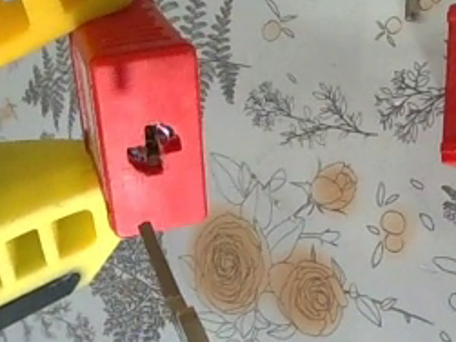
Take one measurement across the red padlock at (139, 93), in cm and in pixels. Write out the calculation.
Actual size ~ 4.7 cm
Opposite edges: (126, 8), (162, 229)
Size in the image = sqrt((162 - 126)**2 + (229 - 8)**2) = 224 px
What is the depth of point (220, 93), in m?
0.284
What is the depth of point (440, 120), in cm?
21.9
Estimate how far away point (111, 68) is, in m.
0.130
